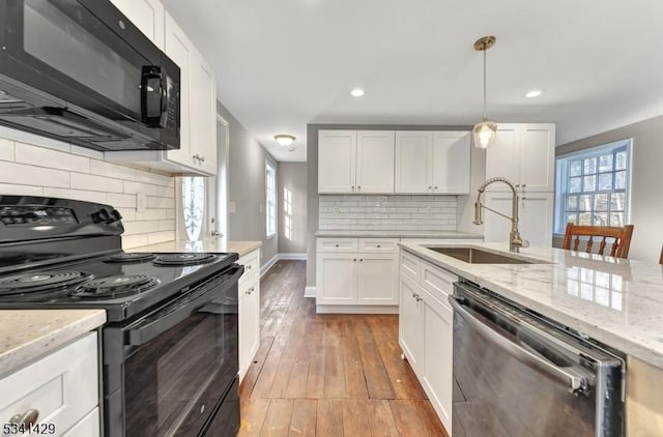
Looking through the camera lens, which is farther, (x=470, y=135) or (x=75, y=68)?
(x=470, y=135)

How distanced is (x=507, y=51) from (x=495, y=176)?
1.51m

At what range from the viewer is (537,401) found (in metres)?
0.71

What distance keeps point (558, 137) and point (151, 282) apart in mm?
5590

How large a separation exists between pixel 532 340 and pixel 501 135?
3.08 meters

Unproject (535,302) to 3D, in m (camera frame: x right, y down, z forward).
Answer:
(0.53, 0.22, 0.73)

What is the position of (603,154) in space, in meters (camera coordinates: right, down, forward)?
(4.12, -0.96, 4.23)

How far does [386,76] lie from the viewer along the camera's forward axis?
2420 millimetres

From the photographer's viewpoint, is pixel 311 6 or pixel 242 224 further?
pixel 242 224

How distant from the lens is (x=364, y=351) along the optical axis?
230 cm

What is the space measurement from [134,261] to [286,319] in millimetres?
2032

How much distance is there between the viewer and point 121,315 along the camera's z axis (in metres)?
0.62

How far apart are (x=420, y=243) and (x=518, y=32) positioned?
1.57m

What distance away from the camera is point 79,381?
1.82ft

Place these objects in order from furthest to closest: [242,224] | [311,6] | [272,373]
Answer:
[242,224], [272,373], [311,6]

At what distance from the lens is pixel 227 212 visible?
3219mm

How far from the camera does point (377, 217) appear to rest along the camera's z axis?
149 inches

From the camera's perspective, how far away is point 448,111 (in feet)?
10.5

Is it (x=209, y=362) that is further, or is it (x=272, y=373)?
(x=272, y=373)

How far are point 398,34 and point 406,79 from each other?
0.65m

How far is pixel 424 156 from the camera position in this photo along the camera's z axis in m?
3.46

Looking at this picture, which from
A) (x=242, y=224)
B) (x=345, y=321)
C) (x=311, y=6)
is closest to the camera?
(x=311, y=6)

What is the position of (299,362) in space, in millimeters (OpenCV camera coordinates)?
(-238, 1091, 2109)
